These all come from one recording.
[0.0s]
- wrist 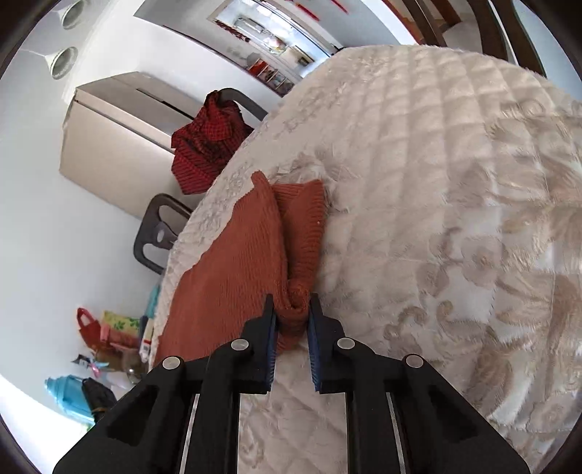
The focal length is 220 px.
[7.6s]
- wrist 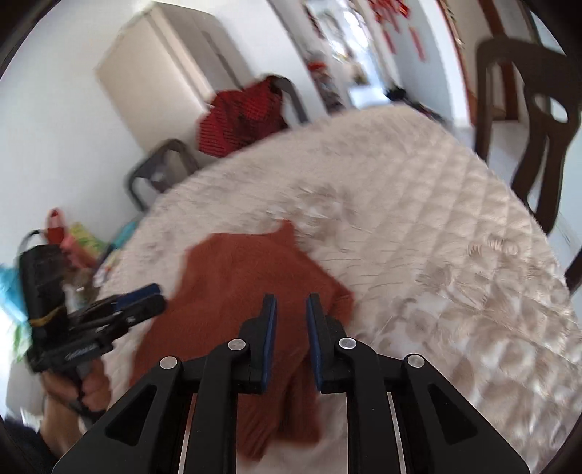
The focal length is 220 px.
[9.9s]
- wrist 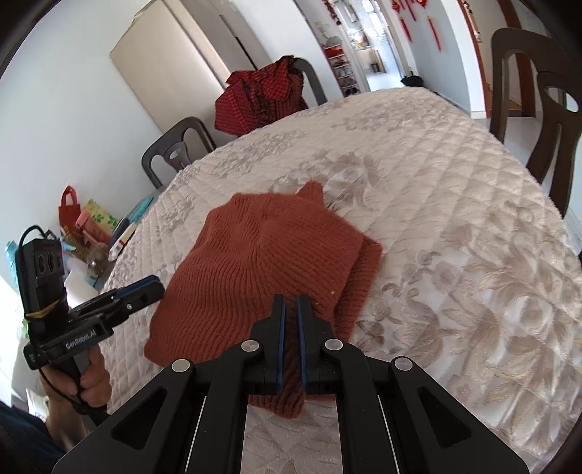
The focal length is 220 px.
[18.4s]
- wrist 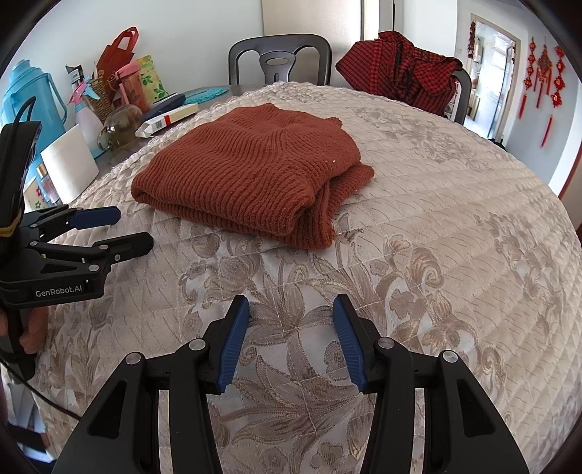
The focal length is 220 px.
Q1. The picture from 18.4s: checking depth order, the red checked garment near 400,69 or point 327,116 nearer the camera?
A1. Point 327,116.

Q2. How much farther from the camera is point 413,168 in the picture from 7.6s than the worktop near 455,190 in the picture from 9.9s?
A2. 7.0 cm.

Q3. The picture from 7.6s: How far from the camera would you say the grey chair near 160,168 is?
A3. 84.7 cm.

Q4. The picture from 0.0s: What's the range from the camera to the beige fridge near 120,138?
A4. 85.6 cm.

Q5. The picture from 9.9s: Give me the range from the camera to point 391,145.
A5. 25.6 cm.

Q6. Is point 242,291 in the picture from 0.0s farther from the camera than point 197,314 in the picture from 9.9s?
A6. Yes.

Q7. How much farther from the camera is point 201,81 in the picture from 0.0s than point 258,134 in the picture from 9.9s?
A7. 83.7 cm.

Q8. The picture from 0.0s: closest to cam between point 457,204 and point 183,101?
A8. Point 457,204.

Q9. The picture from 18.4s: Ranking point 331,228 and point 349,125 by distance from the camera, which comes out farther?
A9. Point 349,125.

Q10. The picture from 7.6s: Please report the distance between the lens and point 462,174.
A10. 19.0 cm.

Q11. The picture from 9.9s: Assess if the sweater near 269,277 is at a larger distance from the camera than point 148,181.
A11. No.

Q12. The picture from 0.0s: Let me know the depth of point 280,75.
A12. 245.0 cm.

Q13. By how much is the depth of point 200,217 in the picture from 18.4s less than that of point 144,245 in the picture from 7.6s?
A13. 32.4 cm.

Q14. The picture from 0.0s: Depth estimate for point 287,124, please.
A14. 33.8 cm.

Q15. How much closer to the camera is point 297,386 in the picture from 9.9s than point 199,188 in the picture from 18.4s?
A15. 4.0 cm.

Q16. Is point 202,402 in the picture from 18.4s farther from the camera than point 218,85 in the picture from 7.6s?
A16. No.

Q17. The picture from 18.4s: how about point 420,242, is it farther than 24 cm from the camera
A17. No.

